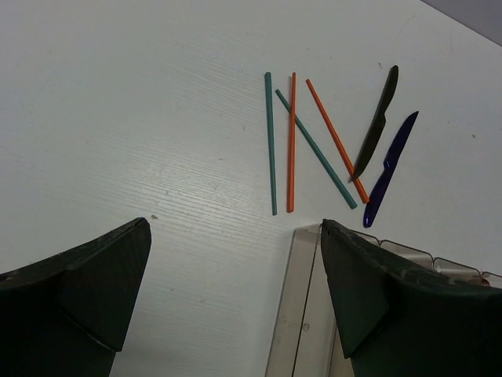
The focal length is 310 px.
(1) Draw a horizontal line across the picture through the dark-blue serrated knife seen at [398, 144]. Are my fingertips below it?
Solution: yes
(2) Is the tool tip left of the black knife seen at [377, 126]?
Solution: yes
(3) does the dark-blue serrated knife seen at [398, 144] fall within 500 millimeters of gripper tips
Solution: yes
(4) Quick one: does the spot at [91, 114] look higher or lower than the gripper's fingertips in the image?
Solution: higher
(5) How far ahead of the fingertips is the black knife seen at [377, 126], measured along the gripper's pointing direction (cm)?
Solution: 27.5 centimeters
